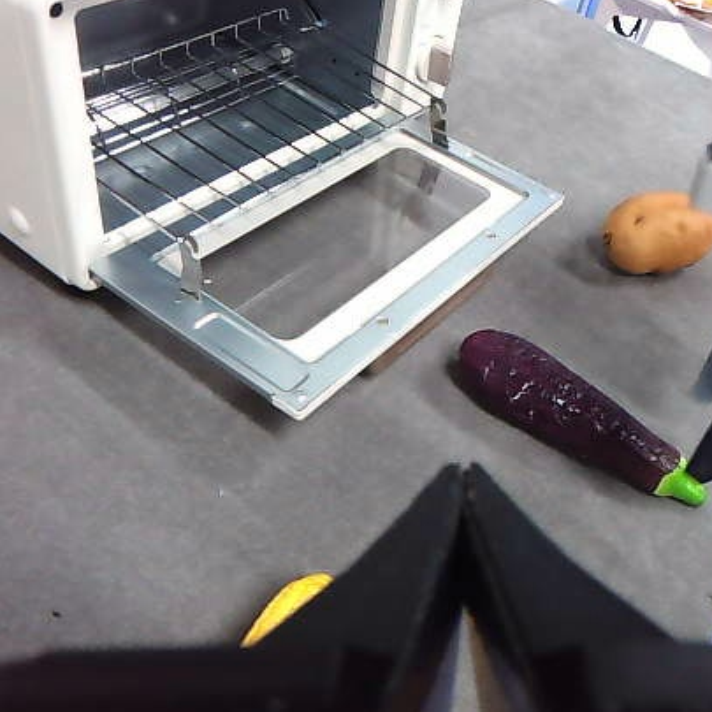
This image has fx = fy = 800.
the eggplant real-world length = 16.9 centimetres
shallower of the potato at (661, 239) and the eggplant = the eggplant
the eggplant breadth = 4.2 centimetres
